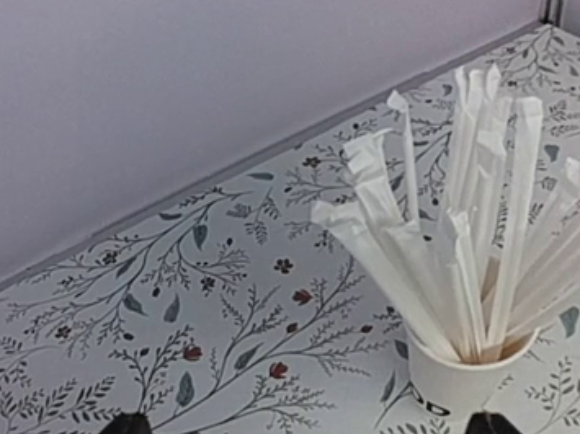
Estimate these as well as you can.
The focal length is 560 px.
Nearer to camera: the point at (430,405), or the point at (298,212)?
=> the point at (430,405)
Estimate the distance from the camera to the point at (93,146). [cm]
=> 52.2cm
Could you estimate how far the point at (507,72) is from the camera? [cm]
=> 69.6cm
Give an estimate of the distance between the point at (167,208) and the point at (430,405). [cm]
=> 34.1cm
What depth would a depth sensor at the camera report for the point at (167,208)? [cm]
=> 58.0cm
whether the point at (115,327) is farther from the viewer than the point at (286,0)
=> no
